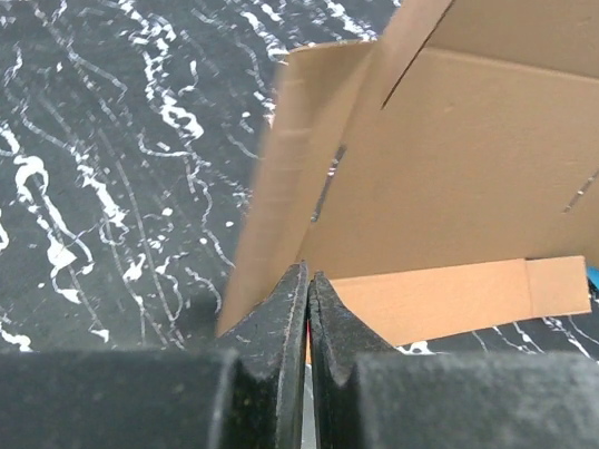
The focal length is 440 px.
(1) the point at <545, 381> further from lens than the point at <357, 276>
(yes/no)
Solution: no
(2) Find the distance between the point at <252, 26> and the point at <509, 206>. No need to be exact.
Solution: 35 cm
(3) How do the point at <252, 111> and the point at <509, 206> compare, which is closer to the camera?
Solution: the point at <509, 206>
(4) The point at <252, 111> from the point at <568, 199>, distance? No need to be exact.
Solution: 29 cm
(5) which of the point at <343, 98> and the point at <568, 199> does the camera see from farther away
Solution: the point at <568, 199>
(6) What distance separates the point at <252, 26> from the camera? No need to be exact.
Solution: 50 cm
